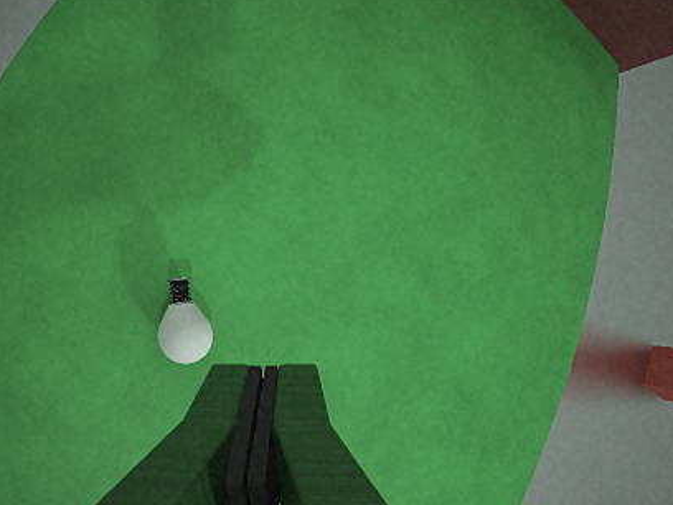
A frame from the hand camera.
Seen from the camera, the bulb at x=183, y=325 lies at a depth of 8.7 inches.
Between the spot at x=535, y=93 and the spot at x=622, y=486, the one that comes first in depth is the spot at x=535, y=93.
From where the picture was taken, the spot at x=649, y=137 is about 76.7 inches away.
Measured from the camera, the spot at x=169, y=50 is 10.1 inches away.
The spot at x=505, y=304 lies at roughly 14.0 inches from the camera.
